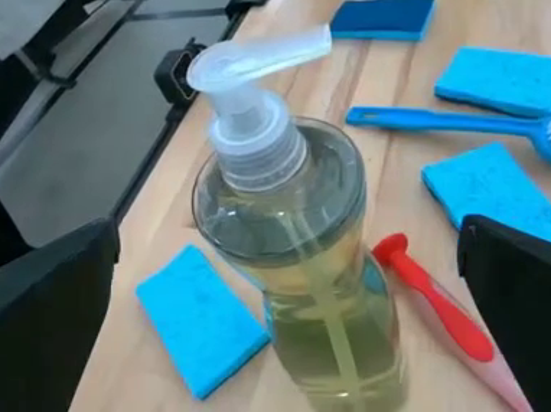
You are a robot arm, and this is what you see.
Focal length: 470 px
- With only the camera's flash as light, would the blue sponge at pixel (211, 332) receive more flash light than the bottle at pixel (281, 182)?
- no
- Cropping away the lower part of the picture bit by bit, which of the bottle at pixel (281, 182) or the blue sponge is the last to remain?
- the bottle
- Suppose the image is mirrored top-to-bottom; is the bottle at pixel (281, 182) then positioned lower in it than the blue sponge?
- yes
- Would the bottle at pixel (281, 182) need a longer hook than the blue sponge to pull it in to the camera?
- no
